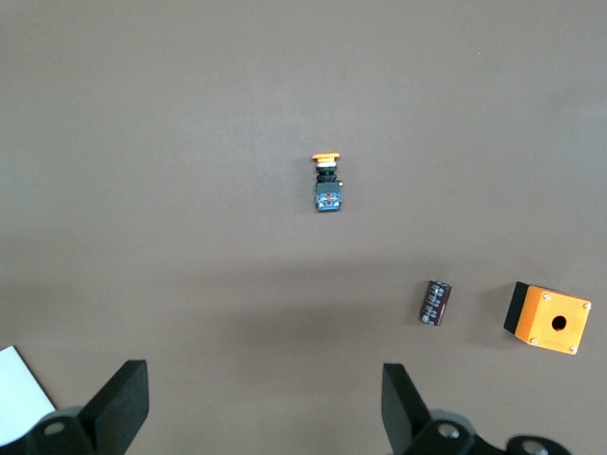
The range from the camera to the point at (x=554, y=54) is 58.2 cm.
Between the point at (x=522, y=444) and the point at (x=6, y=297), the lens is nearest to the point at (x=522, y=444).
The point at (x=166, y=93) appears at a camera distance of 57.0 cm.
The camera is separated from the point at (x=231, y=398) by 61.7 cm.
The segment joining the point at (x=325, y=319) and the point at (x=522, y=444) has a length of 51.8 cm.
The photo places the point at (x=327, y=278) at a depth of 60.4 cm.
